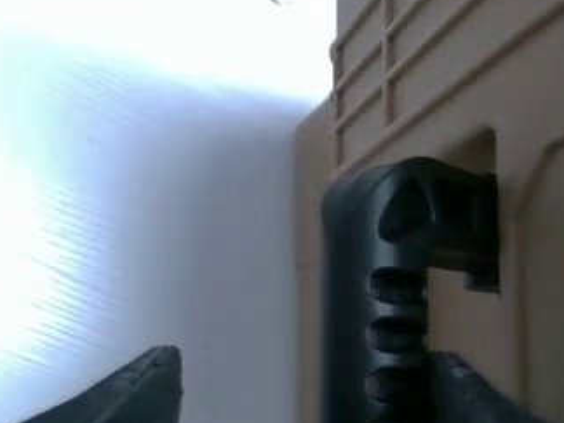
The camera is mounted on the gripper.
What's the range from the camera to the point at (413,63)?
About 10.1 inches from the camera.

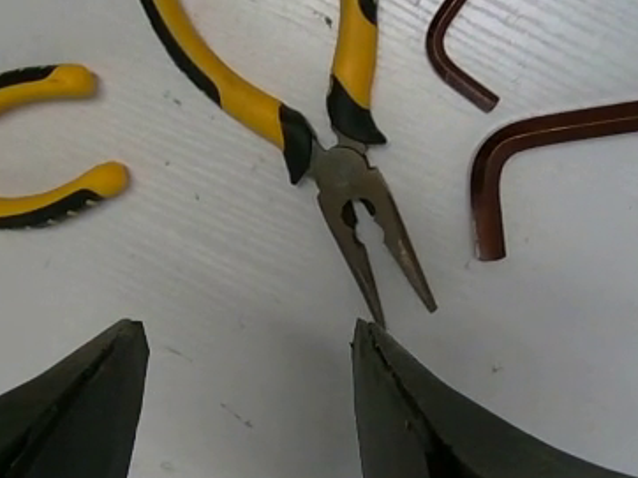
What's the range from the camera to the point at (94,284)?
About 10.7 inches from the camera.

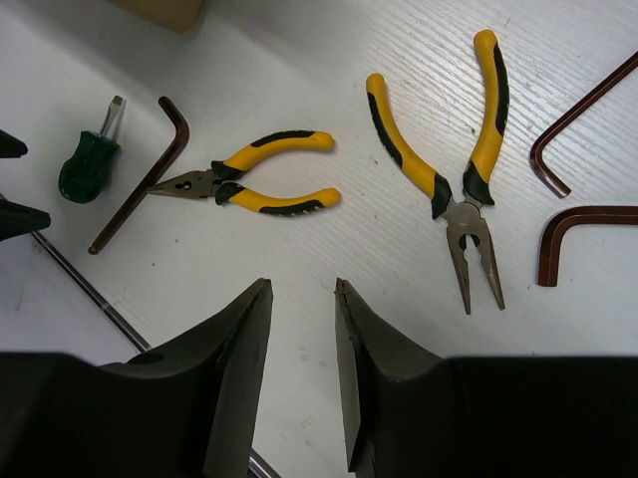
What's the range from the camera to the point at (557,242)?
About 8.5 inches from the camera.

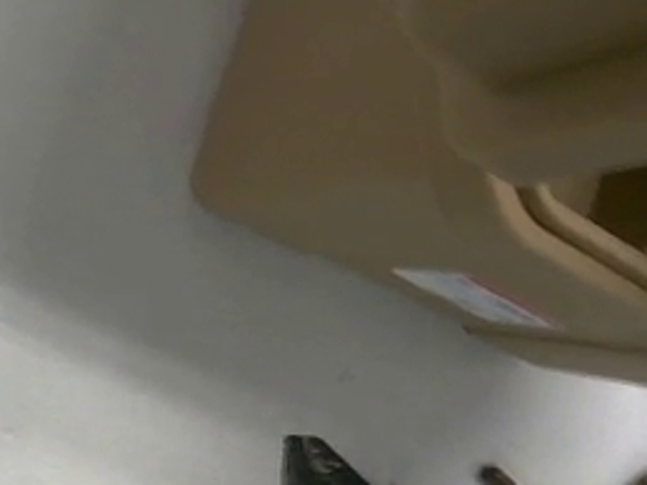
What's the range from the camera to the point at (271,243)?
About 14.9 inches from the camera.

